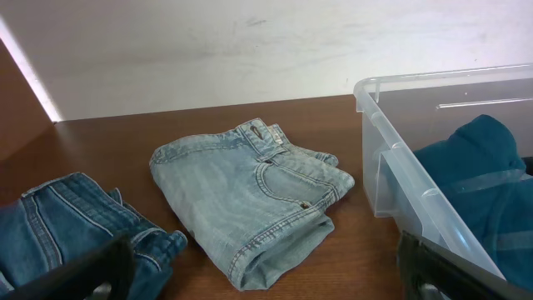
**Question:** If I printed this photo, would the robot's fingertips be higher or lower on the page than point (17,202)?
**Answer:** lower

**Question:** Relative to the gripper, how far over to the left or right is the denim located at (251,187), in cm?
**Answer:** left by 2.0 cm

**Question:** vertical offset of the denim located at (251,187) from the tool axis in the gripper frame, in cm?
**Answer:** down by 11.5 cm

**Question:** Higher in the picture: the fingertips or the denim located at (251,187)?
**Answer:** the denim located at (251,187)

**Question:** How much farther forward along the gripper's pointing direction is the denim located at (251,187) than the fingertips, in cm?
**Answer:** approximately 21.0 cm

